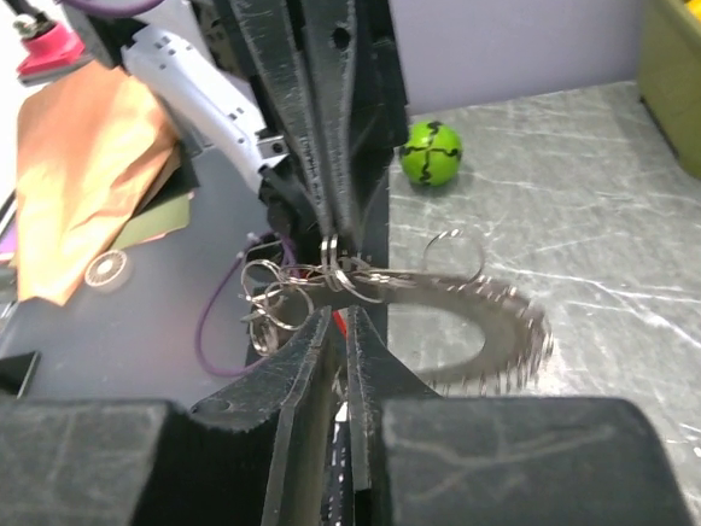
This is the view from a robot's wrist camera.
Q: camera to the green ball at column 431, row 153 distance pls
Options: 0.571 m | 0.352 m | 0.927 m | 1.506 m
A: 0.571 m
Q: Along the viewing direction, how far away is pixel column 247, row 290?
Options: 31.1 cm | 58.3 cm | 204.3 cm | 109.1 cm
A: 58.3 cm
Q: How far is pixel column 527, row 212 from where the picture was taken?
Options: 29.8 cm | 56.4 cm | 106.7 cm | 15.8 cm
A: 56.4 cm
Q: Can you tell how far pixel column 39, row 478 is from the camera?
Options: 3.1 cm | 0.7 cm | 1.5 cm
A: 3.1 cm
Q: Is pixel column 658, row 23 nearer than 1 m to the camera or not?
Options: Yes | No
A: Yes
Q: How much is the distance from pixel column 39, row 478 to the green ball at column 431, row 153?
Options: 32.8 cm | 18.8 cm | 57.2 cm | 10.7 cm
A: 57.2 cm
